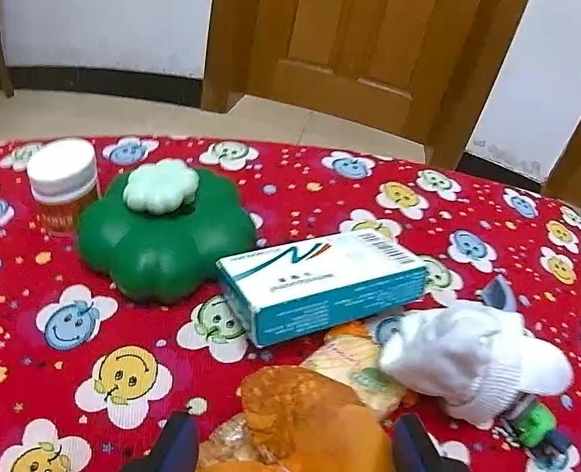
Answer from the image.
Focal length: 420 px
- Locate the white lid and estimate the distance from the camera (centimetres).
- (63, 183), 19.8cm
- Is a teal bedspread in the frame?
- nope
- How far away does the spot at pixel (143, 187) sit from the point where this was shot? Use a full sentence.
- From where the picture was taken, the spot at pixel (143, 187) is about 20.0cm away.
